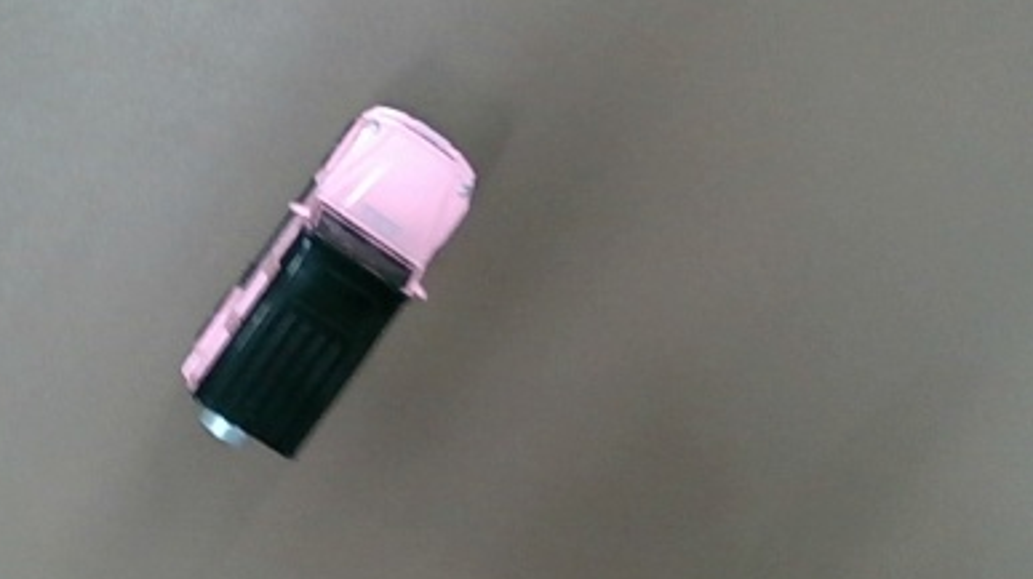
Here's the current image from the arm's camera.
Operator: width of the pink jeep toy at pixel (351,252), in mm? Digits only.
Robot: 52
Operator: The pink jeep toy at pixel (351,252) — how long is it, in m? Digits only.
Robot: 0.134
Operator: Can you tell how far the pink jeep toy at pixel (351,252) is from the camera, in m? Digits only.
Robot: 0.351
